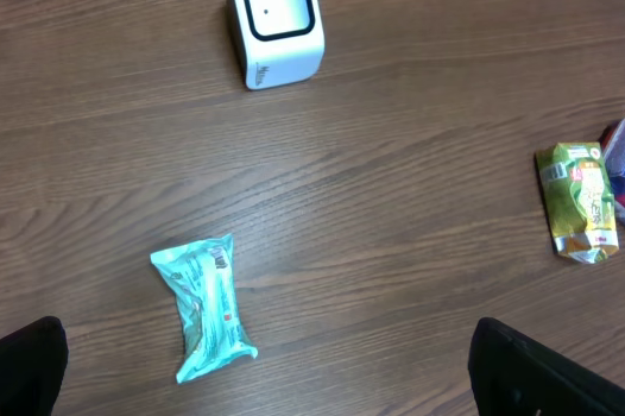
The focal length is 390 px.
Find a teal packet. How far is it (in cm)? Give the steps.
Location: (195, 265)
Edge pixels: (190, 244), (217, 367)
Span in the image = √((217 - 190)² + (367 - 244)²) = 126 px
Actual span ≈ 12.0 cm
Depth = focal length × actual span / span in the image = 390 × 12.0 / 126 = 37.1 cm
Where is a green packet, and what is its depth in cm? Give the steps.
Location: (578, 194)
Edge pixels: (567, 143), (592, 263)
Span in the image = √((592 - 567)² + (263 - 143)²) = 123 px
Actual span ≈ 14.3 cm
Depth = focal length × actual span / span in the image = 390 × 14.3 / 123 = 45.3 cm
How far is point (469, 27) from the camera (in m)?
0.522
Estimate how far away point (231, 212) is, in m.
0.424
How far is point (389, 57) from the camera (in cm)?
49.3
